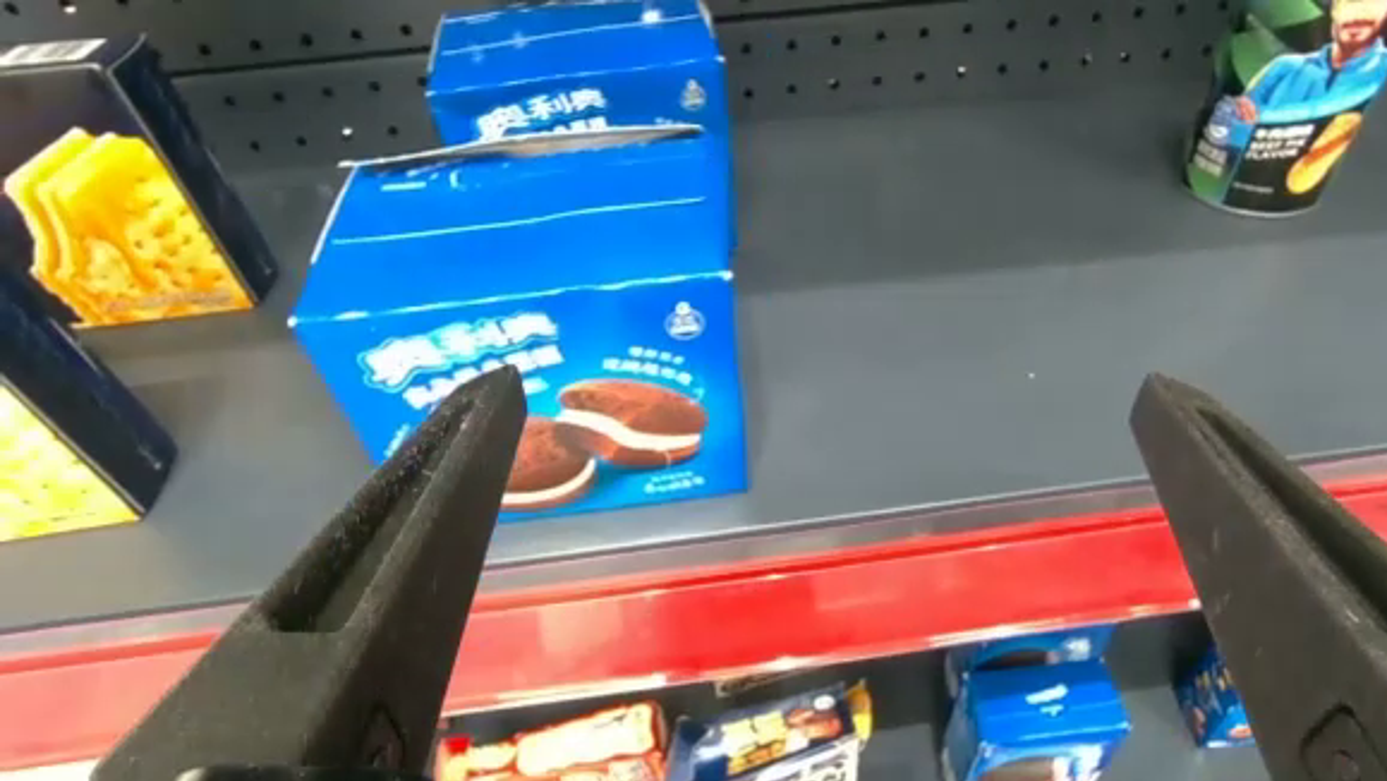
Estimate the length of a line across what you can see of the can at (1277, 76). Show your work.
Actual size: about 6.6 cm
Opposite edges: (1223, 46), (1358, 123)
Size in pixels = sqrt((1358 - 1223)^2 + (123 - 46)^2) = 155 px
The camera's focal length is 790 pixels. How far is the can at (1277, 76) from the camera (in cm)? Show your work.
Depth = focal length * actual size / size in pixels = 790 * 6.6 / 155 = 33.6 cm
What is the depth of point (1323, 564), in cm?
8.7
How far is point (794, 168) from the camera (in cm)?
39.4
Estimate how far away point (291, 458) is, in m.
0.282
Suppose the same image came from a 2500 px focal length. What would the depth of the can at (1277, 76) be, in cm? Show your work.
Depth = focal length * actual size / size in pixels = 2500 * 6.6 / 155 = 106.5 cm
